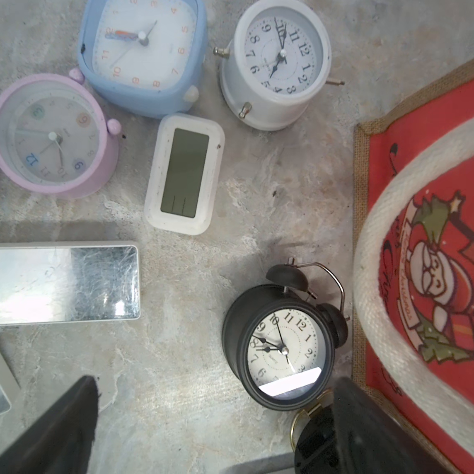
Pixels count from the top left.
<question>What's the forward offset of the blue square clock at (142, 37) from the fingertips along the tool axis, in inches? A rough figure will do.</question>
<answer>7 in</answer>
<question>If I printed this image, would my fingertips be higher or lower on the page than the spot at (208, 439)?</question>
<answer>higher</answer>
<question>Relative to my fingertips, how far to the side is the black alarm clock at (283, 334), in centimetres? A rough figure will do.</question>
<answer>5 cm right</answer>
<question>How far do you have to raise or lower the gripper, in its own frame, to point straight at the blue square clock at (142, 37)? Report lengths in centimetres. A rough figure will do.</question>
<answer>11 cm up</answer>
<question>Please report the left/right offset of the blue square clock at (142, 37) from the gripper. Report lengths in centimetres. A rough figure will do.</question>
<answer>6 cm left</answer>
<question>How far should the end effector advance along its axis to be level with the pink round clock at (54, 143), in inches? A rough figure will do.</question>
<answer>6 in</answer>
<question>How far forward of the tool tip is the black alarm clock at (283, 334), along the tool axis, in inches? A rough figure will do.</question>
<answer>4 in</answer>
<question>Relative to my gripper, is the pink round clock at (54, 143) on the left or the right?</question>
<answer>left</answer>
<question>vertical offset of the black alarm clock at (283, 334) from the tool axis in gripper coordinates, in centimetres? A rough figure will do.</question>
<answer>9 cm down</answer>
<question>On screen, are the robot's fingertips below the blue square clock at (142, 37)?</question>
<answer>yes</answer>
